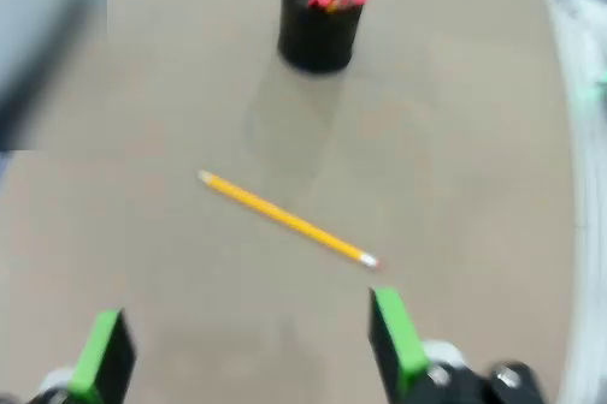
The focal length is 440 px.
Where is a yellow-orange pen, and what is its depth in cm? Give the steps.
Position in the image: (239, 195)
Endpoints: (199, 174), (379, 265)
Span in pixels = √((379 − 199)² + (265 − 174)²) = 202 px
Real span ≈ 18.2 cm
Depth = focal length × real span / span in pixels = 440 × 18.2 / 202 = 39.6 cm
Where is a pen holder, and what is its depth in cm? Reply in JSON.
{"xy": [317, 36], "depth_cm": 38.7}
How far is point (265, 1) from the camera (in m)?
0.489
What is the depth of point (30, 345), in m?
0.352
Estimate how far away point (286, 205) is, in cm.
39.3
